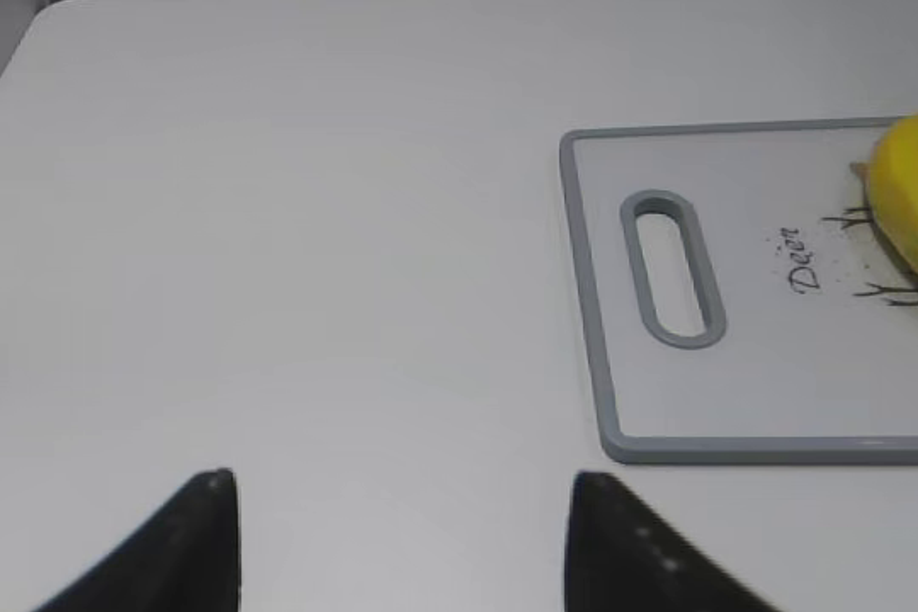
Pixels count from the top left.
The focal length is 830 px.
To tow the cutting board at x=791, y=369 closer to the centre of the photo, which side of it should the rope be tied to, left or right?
left
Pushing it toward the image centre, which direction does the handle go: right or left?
left
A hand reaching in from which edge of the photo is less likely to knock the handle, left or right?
left
